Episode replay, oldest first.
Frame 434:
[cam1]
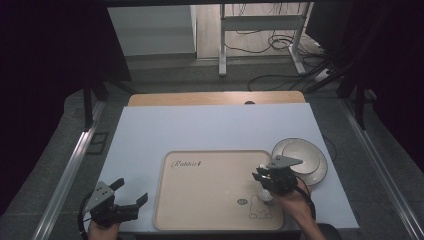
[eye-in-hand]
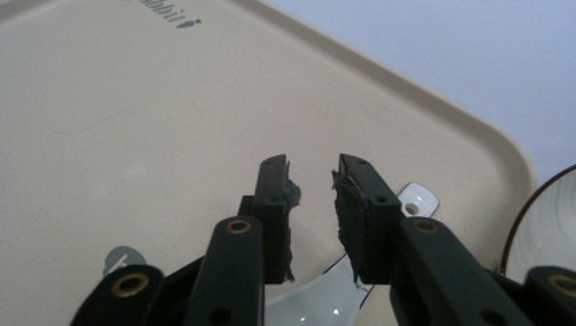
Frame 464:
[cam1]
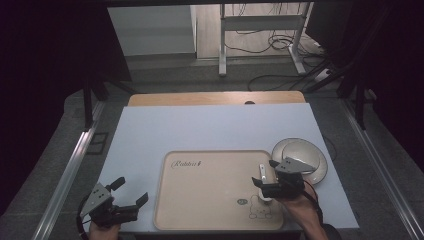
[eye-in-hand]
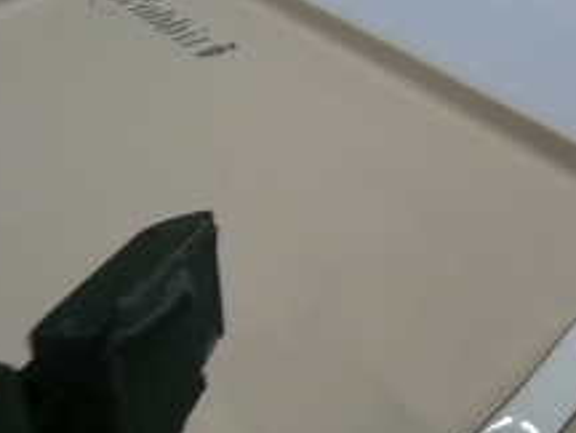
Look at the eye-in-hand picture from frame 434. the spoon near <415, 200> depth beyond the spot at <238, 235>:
82 mm
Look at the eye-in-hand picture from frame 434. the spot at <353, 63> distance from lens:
199 mm
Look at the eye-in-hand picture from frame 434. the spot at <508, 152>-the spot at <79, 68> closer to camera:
The spot at <508, 152>
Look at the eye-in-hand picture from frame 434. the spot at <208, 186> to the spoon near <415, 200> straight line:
108 mm
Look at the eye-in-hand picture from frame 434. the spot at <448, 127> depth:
173 mm
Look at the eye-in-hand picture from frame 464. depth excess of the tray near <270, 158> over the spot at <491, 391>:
76 mm
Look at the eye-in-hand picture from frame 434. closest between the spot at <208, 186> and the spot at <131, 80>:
The spot at <208, 186>
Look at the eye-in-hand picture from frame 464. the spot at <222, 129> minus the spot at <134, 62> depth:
-40 mm
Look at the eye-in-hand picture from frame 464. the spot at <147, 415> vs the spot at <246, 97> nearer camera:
The spot at <147, 415>
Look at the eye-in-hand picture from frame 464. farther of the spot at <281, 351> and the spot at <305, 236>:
The spot at <305, 236>
